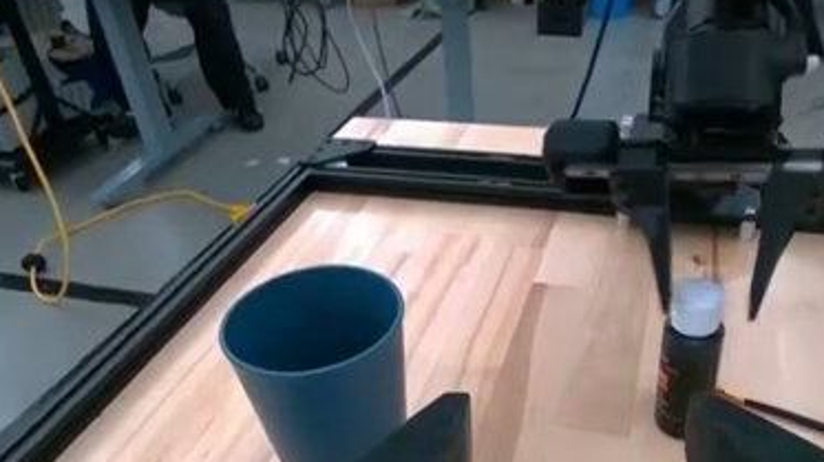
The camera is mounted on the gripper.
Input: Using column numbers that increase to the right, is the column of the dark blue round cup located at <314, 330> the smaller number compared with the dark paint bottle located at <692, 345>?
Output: yes
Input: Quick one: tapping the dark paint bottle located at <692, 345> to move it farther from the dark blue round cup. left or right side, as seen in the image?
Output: left
